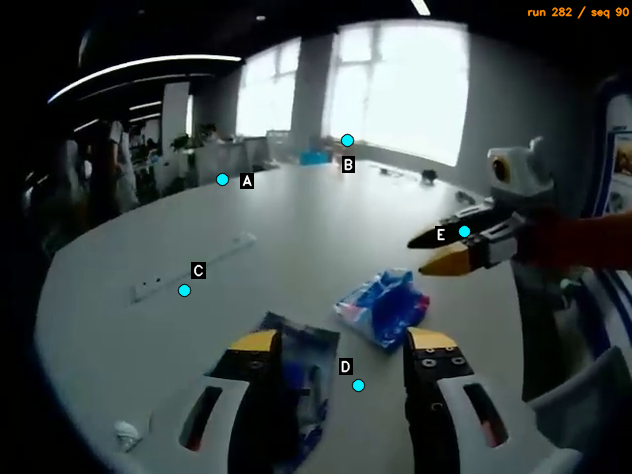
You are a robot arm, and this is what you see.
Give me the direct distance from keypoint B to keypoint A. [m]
1.64 m
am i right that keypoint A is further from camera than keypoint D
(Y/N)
Y
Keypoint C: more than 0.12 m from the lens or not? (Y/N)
Y
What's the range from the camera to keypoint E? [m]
It's 0.21 m away.
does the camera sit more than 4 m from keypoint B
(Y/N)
N
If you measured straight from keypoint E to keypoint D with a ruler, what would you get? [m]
0.21 m
